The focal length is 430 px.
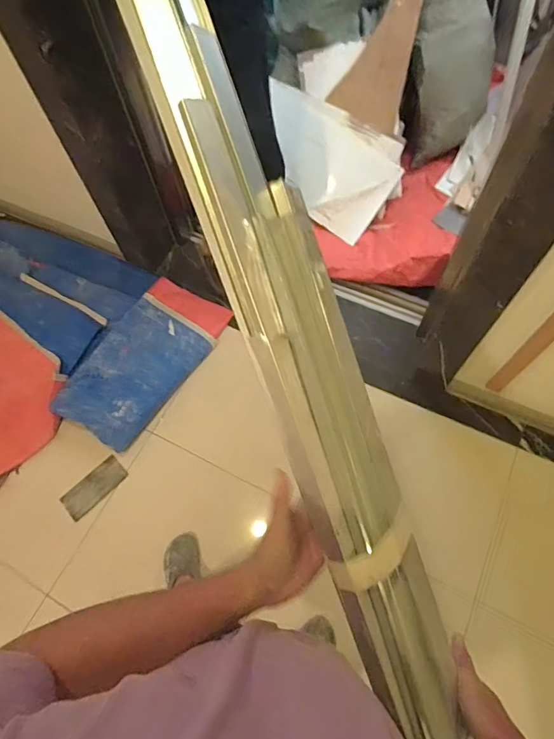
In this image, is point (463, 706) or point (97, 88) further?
point (97, 88)

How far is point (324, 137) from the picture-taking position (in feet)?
6.285

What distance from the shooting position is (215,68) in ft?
1.540

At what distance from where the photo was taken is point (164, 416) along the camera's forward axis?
5.282ft

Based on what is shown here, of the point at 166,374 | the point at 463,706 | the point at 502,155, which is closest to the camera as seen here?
the point at 463,706

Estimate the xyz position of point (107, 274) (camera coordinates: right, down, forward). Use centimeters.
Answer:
(-75.3, -42.3, 190.9)

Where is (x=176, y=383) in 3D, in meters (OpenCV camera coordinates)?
(-0.396, 0.056, 1.686)

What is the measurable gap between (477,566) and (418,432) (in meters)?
0.505

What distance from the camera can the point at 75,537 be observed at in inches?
57.55

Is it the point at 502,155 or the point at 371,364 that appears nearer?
the point at 502,155

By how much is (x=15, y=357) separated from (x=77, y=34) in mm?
1199

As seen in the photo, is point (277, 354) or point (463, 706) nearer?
point (277, 354)

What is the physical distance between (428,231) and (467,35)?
2.516ft

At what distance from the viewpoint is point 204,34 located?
472 millimetres

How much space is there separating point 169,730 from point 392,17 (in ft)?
7.227

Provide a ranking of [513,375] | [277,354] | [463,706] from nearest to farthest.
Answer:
[277,354] → [463,706] → [513,375]

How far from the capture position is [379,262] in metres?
1.988

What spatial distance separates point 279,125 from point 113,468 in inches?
63.00

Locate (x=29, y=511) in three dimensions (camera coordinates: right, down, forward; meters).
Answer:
(-0.866, 0.495, 1.501)

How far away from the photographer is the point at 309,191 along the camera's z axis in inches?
82.34

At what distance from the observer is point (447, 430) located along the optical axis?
1.649 metres

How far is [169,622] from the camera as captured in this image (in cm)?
44.4

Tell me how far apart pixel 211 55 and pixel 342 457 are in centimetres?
46.4
